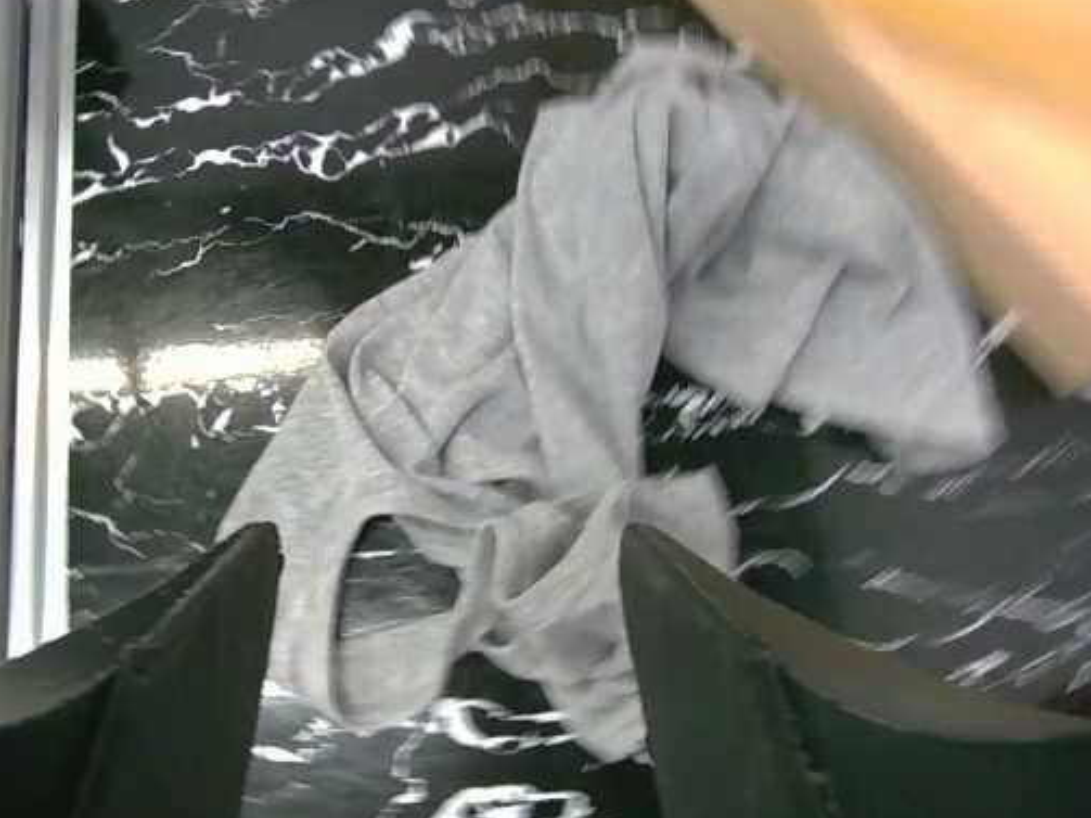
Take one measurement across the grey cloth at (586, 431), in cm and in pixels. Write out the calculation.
True size ≈ 35.4 cm
Opposite edges: (286, 686), (886, 178)
Size in pixels = √((886 - 286)² + (686 - 178)²) = 786 px
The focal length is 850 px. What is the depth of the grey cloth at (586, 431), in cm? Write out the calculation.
Depth = focal length × true size / size in pixels = 850 × 35.4 / 786 = 38.3 cm
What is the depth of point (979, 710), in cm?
6.9
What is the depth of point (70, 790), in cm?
7.0
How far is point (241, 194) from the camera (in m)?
0.436
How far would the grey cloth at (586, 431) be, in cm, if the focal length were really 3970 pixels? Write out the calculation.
Depth = focal length × true size / size in pixels = 3970 × 35.4 / 786 = 178.8 cm
